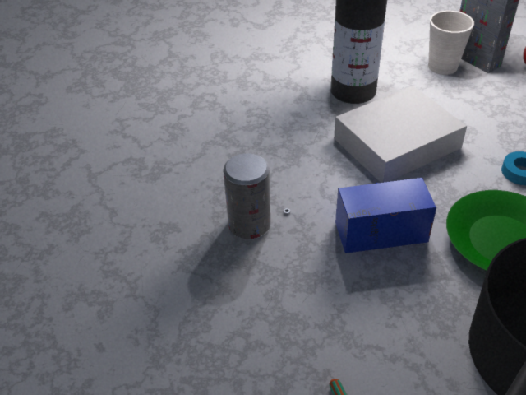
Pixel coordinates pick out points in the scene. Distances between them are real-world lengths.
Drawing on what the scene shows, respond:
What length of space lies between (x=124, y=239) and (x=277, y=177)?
271 millimetres

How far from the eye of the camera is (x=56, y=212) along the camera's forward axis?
3.416 feet

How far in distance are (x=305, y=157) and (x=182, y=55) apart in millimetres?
406

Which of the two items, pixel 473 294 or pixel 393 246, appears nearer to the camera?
pixel 473 294

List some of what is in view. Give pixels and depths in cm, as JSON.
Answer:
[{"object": "box", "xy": [399, 133], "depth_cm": 108.3}, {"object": "can", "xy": [247, 195], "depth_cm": 92.0}]

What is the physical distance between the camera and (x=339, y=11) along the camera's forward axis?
1116 millimetres

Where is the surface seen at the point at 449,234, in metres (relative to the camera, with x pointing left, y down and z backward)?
(-0.274, 0.055, -0.957)

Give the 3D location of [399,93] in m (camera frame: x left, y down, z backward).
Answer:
(-0.244, -0.185, -1.162)

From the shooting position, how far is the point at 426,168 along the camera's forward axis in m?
1.094

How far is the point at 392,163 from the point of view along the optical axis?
104.4cm

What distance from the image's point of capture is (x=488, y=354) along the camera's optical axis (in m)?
0.784

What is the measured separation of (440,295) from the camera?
35.74 inches

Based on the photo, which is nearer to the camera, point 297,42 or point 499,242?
point 499,242

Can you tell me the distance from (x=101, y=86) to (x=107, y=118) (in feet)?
0.350

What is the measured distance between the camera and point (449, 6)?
147.1cm

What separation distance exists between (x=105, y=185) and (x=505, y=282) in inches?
25.13

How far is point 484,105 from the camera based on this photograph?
1.211m
